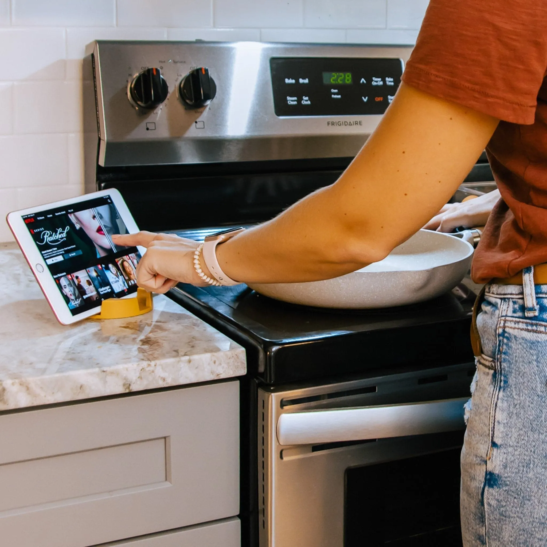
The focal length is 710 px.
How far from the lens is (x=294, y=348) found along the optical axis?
2.69ft

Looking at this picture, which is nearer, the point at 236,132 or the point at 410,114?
the point at 410,114

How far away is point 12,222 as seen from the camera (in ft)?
3.01

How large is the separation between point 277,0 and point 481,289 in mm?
981

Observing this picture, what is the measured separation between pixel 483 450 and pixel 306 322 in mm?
276

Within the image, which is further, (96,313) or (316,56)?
(316,56)

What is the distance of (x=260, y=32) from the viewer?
4.96 ft

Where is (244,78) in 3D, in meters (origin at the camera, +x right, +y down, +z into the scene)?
(-0.05, -0.37, 1.34)

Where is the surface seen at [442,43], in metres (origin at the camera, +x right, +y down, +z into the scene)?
(0.13, -0.18, 0.56)

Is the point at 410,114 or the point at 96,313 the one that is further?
the point at 96,313

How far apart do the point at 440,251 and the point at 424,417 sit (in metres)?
0.30

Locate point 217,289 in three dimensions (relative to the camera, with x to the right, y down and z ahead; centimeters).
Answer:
(-8, 2, 103)

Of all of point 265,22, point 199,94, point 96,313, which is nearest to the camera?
point 96,313

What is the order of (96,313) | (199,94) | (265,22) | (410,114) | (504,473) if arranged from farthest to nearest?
(265,22) > (199,94) > (96,313) > (504,473) > (410,114)

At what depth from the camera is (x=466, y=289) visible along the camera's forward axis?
3.45 feet

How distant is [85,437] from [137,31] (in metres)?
0.91

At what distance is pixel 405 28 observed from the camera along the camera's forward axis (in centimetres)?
165

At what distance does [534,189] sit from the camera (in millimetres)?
653

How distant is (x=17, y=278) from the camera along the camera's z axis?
1.14 m

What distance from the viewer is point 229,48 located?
1.33 m

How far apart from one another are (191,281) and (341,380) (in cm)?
22

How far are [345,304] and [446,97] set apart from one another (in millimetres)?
398

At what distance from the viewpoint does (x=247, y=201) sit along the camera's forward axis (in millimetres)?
1448
